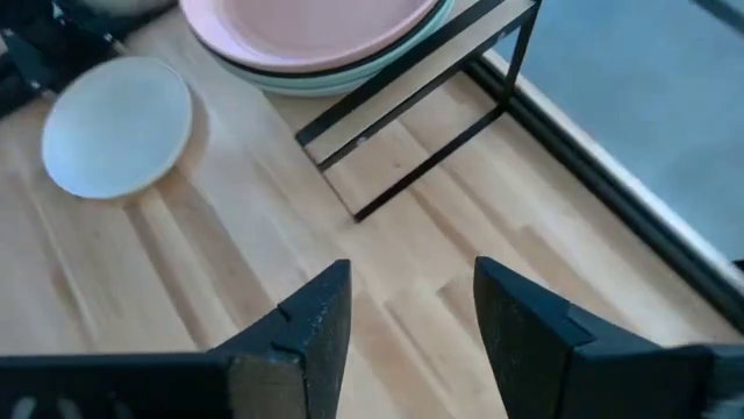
Along the tool axis, the pink plate near (280, 35) sits beyond the tool tip by 17 cm.
For the fingers to line up with the pink plate near (280, 35), the hand should shift 8 cm left.
In the eye-in-hand camera, the up/down gap between the gripper's aim and the pink plate near (280, 35) is 8 cm up.
